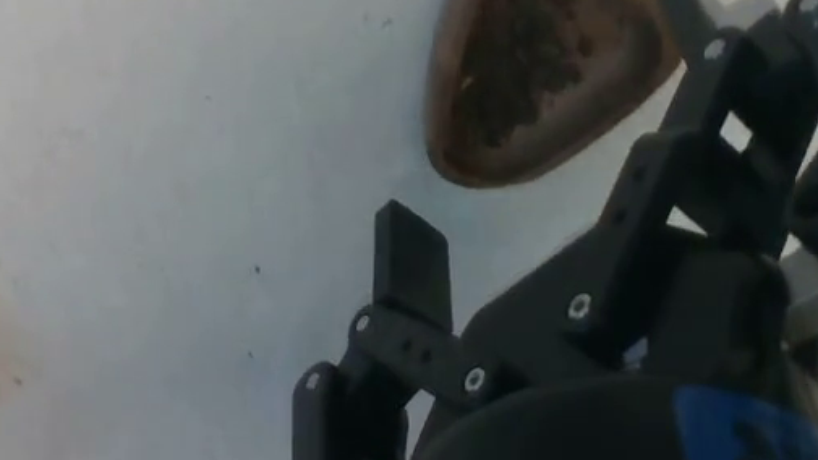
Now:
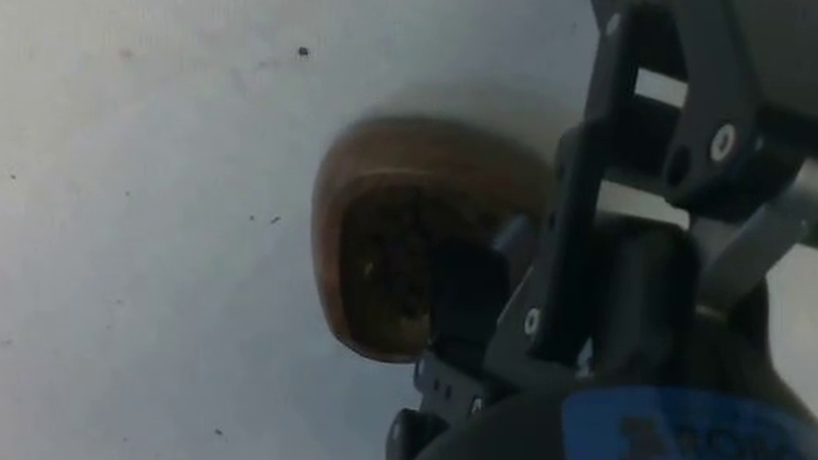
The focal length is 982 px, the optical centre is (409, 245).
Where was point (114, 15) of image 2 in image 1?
out of view
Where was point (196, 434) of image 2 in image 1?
[234, 269]
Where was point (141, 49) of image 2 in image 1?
out of view
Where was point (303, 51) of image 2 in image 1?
out of view
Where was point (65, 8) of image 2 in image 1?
out of view
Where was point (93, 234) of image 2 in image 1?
[206, 13]
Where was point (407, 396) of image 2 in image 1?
[453, 243]
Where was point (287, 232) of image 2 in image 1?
[395, 38]
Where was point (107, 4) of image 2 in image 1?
out of view
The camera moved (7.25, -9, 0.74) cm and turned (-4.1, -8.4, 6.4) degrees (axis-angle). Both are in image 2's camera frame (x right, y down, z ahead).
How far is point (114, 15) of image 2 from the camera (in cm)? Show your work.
In image 1: out of view, so can't triangulate
Depth ≈ 25.8 cm
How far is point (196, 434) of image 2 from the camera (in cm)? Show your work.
In image 1: (234, 269)
Lens distortion: small
With the camera's turn undone = (234, 269) rotated by (4.1, 8.4, -6.4) degrees = (379, 210)
Parallax in y = 210 - 434 = -224 px
Pixels from centre = 210 - 245 = -35 px
Depth = (focal length × move down - pixels from centre × move ahead) / parallax = (982 × (-9) - (-35) × 0.74) / (-224) = (-8838 - (-25.9)) / (-224) = -8812.1 / (-224) = 39.3 cm
